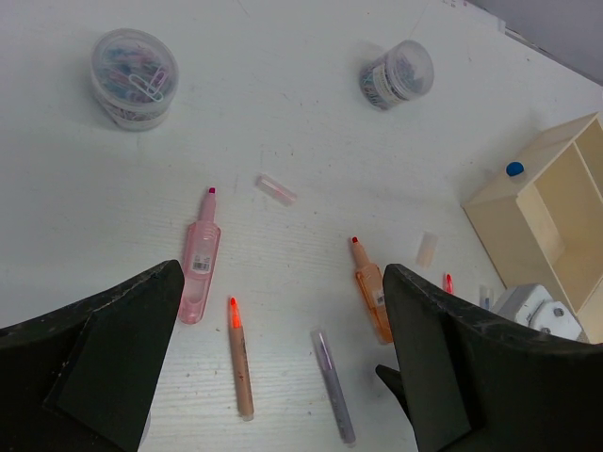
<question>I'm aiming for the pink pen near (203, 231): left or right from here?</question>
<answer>Left.</answer>
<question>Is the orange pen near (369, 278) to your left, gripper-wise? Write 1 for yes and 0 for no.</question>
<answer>0</answer>
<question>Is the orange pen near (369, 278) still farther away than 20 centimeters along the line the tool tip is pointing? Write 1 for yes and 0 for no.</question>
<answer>0</answer>
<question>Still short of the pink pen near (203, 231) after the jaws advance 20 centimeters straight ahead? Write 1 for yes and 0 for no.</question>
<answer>0</answer>
